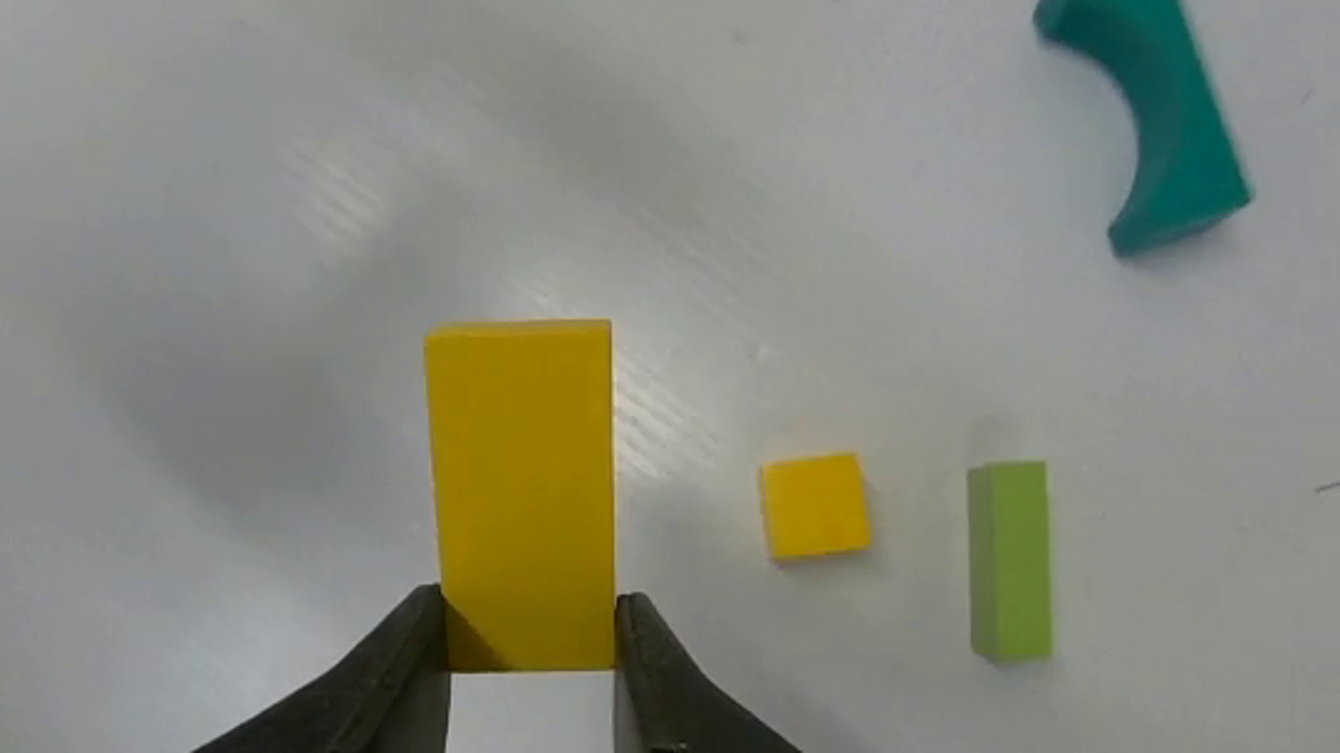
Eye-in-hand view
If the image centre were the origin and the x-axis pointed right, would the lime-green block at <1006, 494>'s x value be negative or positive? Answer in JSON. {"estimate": "positive"}
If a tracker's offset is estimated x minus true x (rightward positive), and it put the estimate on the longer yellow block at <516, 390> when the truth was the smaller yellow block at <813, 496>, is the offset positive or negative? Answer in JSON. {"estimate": "negative"}
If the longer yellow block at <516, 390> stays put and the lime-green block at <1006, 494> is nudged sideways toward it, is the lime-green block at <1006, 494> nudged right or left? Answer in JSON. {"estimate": "left"}
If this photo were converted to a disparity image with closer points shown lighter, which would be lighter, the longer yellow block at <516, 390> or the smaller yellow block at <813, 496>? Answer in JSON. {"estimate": "the longer yellow block"}
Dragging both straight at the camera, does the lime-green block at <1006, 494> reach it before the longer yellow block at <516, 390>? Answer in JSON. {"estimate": "no"}
